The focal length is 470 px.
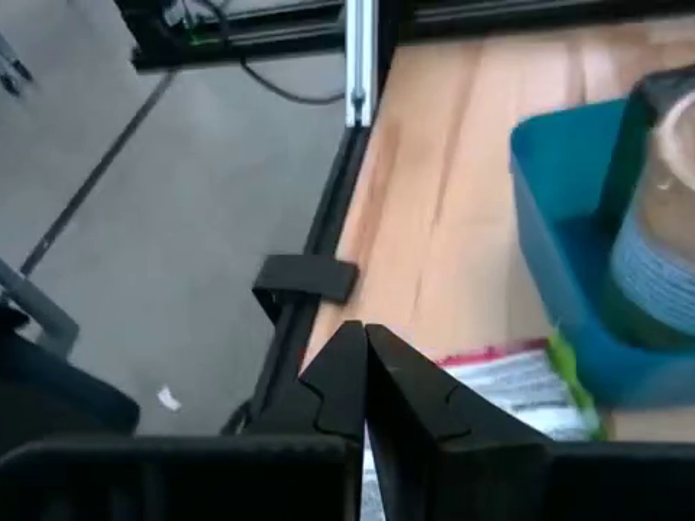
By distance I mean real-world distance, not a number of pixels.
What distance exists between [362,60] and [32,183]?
210.0cm

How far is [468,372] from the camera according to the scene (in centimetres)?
21.8

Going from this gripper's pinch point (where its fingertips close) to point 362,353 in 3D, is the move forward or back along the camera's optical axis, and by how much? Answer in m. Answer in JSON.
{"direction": "back", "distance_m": 0.023}

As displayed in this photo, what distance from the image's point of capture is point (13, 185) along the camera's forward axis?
194.0cm

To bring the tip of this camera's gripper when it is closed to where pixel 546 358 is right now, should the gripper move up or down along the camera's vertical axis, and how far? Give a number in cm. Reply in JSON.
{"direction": "down", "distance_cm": 2.5}

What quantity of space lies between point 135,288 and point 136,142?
841 mm

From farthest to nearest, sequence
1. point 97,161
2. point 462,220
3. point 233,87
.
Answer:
point 233,87 > point 97,161 > point 462,220

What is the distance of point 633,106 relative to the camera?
0.16 meters

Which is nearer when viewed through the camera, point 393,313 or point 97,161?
point 393,313

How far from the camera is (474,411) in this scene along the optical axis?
6.6 cm

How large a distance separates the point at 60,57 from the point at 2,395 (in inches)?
106.11

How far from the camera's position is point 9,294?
2.429ft

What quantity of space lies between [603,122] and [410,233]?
109 mm

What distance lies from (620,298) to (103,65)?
113.36 inches

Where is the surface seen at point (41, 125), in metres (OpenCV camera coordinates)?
(-1.495, -0.661, 2.199)

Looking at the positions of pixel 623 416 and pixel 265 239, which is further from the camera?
pixel 265 239

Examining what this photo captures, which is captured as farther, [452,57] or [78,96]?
[78,96]

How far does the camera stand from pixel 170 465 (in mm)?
34

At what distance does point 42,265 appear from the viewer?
1628mm

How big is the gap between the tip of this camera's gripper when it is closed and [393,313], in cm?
13.8

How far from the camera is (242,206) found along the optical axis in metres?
1.58

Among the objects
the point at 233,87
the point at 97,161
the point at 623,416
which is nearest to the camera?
the point at 623,416

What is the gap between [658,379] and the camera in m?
0.16

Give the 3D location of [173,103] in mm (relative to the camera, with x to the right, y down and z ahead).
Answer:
(-809, -727, 2128)

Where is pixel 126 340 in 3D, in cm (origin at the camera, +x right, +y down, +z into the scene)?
(-65.0, 23.6, 134.1)

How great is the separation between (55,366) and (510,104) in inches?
25.98

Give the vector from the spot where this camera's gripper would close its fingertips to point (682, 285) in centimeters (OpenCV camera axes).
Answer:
(9.5, -1.1, 3.5)
